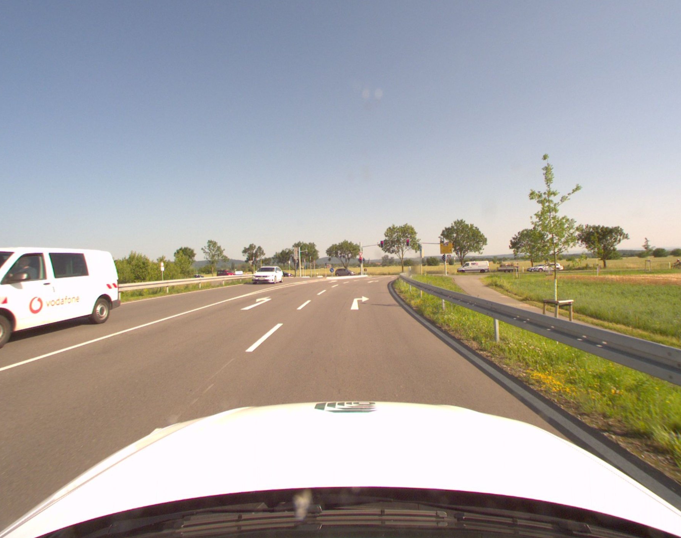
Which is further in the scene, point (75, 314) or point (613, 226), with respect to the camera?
point (613, 226)

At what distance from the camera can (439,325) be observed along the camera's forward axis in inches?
349

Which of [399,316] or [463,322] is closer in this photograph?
[463,322]

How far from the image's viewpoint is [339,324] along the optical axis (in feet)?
30.1

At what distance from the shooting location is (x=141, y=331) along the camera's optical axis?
28.1 ft

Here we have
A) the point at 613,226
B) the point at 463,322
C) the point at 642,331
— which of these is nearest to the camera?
the point at 463,322

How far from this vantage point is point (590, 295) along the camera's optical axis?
89.3 ft

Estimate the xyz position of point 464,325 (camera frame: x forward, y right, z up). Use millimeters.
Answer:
(8164, 2712, -1211)

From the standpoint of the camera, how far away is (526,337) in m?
6.87

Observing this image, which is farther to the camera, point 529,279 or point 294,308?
point 529,279

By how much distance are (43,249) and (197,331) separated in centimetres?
447

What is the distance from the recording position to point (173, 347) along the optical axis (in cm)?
692

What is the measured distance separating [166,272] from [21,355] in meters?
51.8

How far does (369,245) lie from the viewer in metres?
66.8

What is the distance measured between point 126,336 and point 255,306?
570 cm

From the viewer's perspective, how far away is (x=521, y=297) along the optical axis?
30.5 meters

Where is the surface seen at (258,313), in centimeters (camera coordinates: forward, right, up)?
(1173, -259, -137)

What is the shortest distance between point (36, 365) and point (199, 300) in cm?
1041

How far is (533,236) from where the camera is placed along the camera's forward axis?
11.3m

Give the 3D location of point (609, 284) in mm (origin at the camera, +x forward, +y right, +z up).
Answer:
(35673, 25791, -1453)

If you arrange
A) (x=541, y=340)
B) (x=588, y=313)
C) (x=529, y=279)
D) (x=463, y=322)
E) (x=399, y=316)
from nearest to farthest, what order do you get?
1. (x=541, y=340)
2. (x=463, y=322)
3. (x=399, y=316)
4. (x=588, y=313)
5. (x=529, y=279)

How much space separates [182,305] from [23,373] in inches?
359

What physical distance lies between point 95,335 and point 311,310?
5919mm
